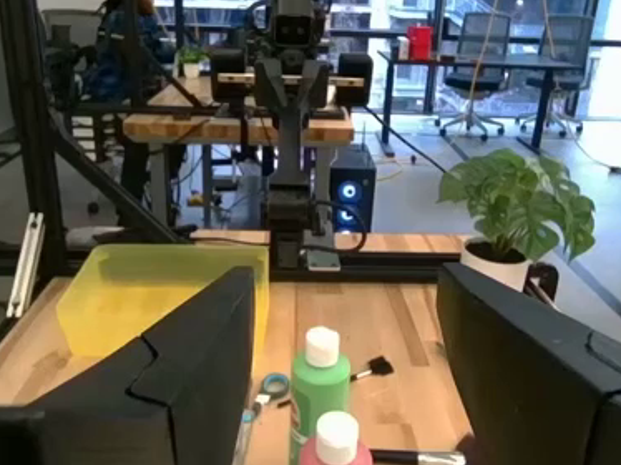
| gripper tip distance to the pink bottle | 274 mm |
